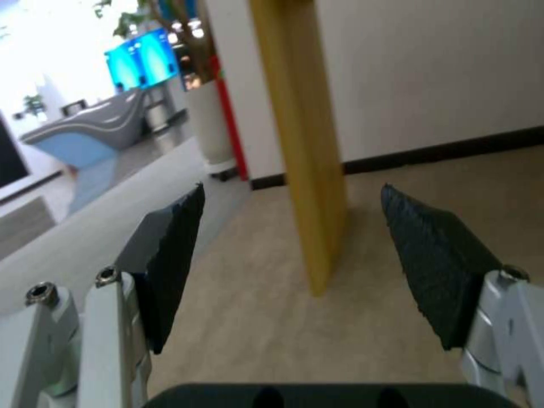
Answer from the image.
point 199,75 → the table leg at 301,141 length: 126.5 centimetres.
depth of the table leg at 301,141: 62.3 centimetres.
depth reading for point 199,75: 166.8 centimetres.
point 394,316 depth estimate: 60.2 centimetres.
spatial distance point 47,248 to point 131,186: 85.8 centimetres.
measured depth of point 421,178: 99.8 centimetres.
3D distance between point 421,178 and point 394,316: 54.8 centimetres.
